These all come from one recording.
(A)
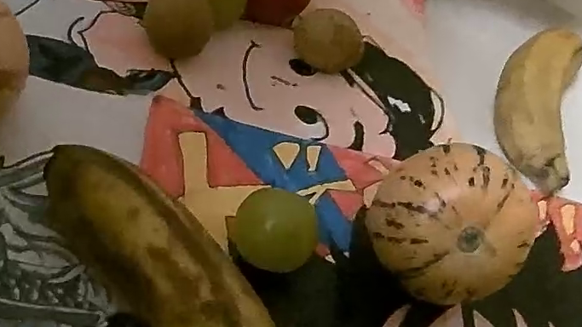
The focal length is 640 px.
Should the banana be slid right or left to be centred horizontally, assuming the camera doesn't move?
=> left
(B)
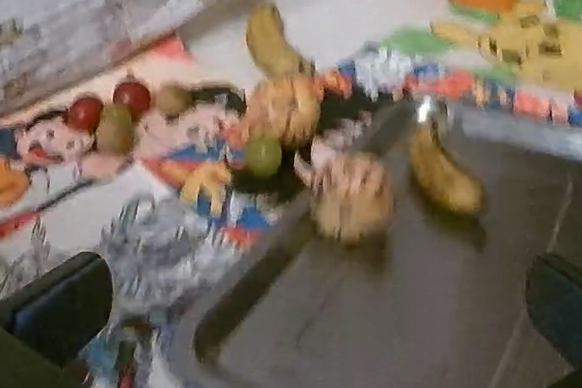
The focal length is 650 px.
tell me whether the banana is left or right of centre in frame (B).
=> right
